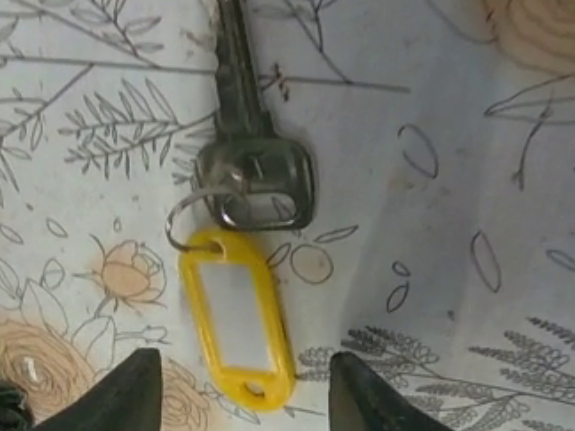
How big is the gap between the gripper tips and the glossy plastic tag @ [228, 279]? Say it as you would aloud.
two centimetres
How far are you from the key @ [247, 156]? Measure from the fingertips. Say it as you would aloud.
four centimetres
